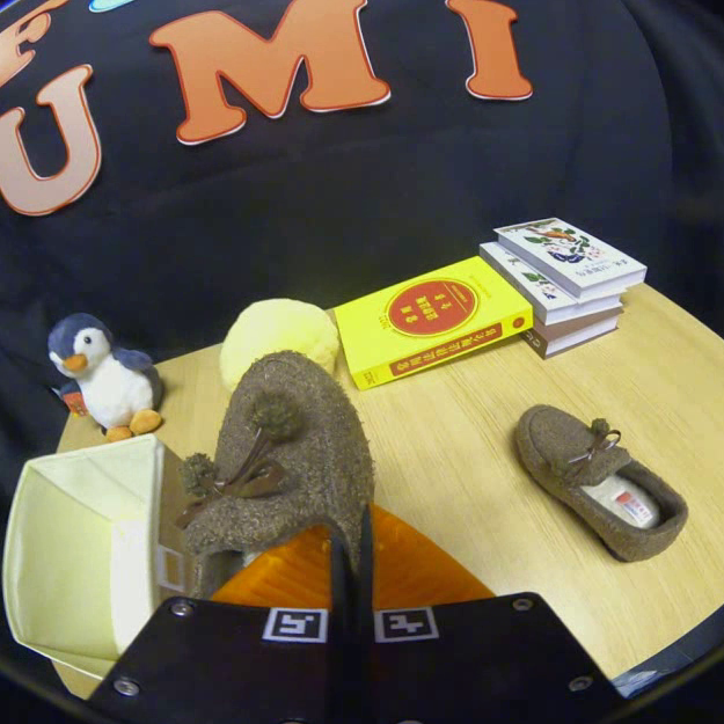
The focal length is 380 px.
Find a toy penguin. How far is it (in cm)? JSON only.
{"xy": [105, 375], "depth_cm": 47.3}
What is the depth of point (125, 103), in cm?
42.9
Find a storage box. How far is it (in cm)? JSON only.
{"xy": [82, 547], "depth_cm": 29.2}
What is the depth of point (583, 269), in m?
0.481
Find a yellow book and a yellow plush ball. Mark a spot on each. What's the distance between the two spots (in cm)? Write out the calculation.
Yellow book: pixel (430, 321), depth ≈ 51.5 cm
Yellow plush ball: pixel (279, 338), depth ≈ 45.9 cm
Offset across the image ≈ 19.8 cm
Depth offset = 51.5 − 45.9 = 5.6 cm
Total distance = √(offset across the image² + depth offset²) = √(19.8² + 5.6²) = 20.6 cm
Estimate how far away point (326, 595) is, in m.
0.079
